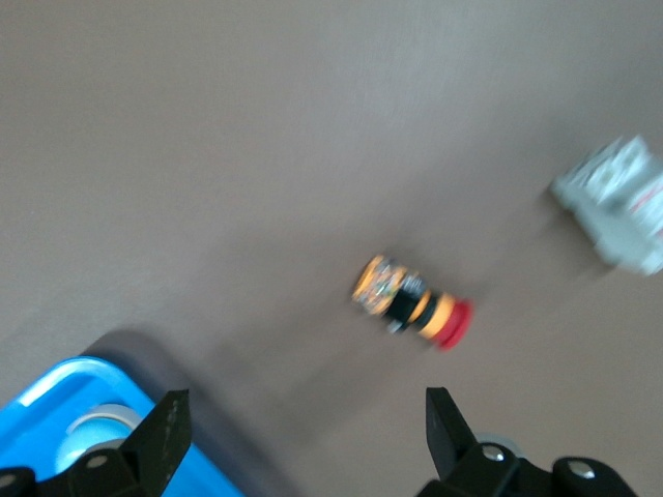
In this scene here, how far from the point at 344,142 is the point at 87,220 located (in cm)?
19.5

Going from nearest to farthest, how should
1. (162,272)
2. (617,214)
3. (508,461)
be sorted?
(508,461), (617,214), (162,272)

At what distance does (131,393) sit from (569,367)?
326mm

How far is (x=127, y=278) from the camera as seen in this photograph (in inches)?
11.67

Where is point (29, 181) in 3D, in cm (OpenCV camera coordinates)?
(-21.9, -4.9, 28.5)

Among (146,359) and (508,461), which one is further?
(146,359)

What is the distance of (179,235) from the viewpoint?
29.1 cm

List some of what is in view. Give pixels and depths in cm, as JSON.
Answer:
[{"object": "tray", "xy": [57, 388], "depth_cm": 28.1}, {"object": "red push button", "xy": [414, 304], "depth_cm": 26.7}]

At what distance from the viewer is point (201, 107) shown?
10.91 inches

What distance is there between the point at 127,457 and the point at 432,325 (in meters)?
0.200

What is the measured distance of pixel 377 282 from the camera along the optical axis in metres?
0.268

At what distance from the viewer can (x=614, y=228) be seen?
250 mm

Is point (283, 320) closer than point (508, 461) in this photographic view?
No

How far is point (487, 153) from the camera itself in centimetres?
28.1

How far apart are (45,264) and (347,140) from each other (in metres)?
0.241

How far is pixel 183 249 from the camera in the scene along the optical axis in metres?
0.293

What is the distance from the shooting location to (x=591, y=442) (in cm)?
31.8

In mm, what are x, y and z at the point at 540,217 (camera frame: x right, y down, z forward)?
(149, -23, 288)
